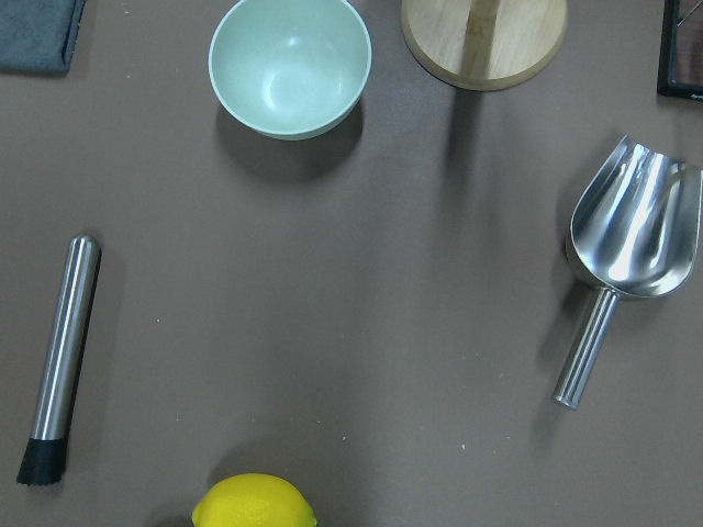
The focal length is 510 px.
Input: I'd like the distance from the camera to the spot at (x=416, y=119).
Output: ~0.46 meters
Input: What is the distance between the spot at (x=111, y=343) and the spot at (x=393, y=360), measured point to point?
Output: ~0.25 meters
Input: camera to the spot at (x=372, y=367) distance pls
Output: ~0.43 meters
